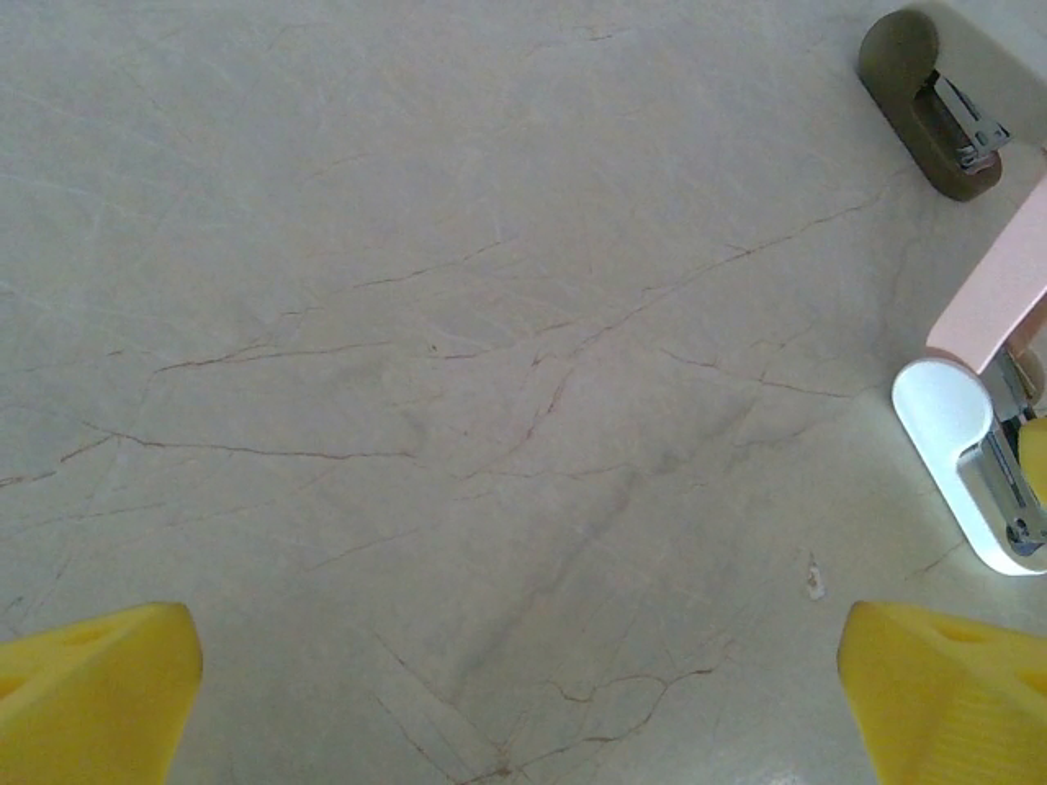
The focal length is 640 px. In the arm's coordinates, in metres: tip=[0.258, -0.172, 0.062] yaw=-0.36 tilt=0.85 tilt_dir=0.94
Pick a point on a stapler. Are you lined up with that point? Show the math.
Stapler: pixel (933, 58)
Where the gripper would land, going straight down: (455, 637)
Gap right in the picture ≈ 0.144 m
Gap up in the picture ≈ 0.171 m
Picture right, in the arm's axes = (cos(yaw), sin(yaw)) = (cos(-0.36), sin(-0.36)) = (0.936, -0.352)
Picture up, in the arm's axes = (-sin(yaw), cos(yaw)) = (0.352, 0.936)
Move = gap right * picture right + gap up * picture up = 0.144 * (0.936, -0.352) + 0.171 * (0.352, 0.936) = (0.195, 0.109) m
Goal = tip + move = (0.258, -0.172) + (0.195, 0.109) = (0.453, -0.063) m
Distance to move = sqrt(0.195^2 + 0.109^2) = 0.223 m
Lined up (within 0.02 m)? 0.223 >= 0.02, so no
